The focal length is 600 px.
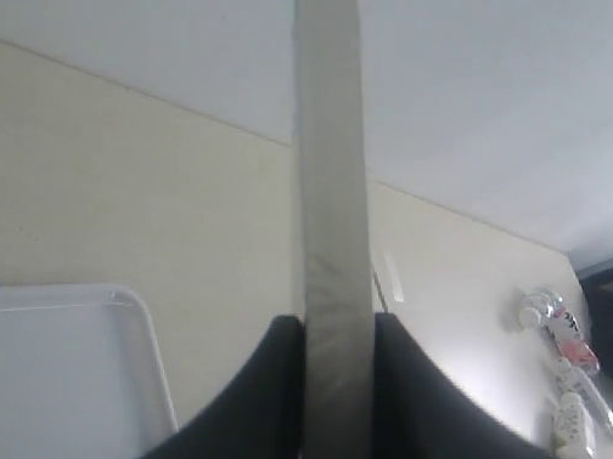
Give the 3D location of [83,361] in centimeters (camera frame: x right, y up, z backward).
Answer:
(-15.4, -9.2, -42.7)

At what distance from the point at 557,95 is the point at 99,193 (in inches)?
26.34

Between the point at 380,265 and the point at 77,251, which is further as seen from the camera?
the point at 380,265

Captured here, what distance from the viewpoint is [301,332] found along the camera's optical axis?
10.5cm

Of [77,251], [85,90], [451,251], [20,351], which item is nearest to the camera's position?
[20,351]

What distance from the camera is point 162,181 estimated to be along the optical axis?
0.57 m

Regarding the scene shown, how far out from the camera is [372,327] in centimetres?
10.2

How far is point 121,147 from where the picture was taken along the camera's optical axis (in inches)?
21.50

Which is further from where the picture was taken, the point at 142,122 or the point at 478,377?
the point at 478,377

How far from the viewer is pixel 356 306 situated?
0.326 ft

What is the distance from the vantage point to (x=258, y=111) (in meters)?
0.69

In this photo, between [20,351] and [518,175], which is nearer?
[20,351]

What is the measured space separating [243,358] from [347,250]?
1.526ft

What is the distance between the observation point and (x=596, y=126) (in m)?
1.02

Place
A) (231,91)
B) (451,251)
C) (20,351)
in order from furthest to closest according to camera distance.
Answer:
(451,251)
(231,91)
(20,351)

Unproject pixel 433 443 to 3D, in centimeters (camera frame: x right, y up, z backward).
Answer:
(1.5, -2.5, -7.0)

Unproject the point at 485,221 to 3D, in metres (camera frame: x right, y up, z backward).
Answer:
(0.399, 0.018, -1.317)

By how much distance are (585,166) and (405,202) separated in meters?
0.43

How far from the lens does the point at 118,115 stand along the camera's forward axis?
56.1 cm

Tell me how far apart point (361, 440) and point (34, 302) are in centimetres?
37.1

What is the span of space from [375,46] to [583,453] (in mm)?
797

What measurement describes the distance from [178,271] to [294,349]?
445 mm

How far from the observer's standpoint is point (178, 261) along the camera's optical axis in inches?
21.09
